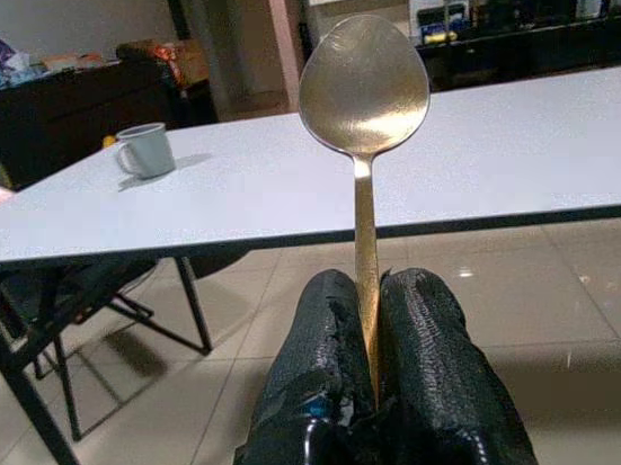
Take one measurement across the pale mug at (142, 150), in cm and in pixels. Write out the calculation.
True size ≈ 9.4 cm
Endpoints: (136, 126), (149, 177)
Size in the image = √((149 - 136)² + (177 - 126)²) = 53 px
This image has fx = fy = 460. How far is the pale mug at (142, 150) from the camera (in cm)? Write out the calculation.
Distance = focal length × true size / size in the image = 460 × 9.4 / 53 = 81.6 cm
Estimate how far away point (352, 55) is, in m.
0.140
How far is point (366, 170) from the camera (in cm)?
13.6
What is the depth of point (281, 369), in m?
0.068
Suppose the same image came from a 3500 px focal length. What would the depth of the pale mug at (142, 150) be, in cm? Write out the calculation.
Distance = focal length × true size / size in the image = 3500 × 9.4 / 53 = 620.8 cm
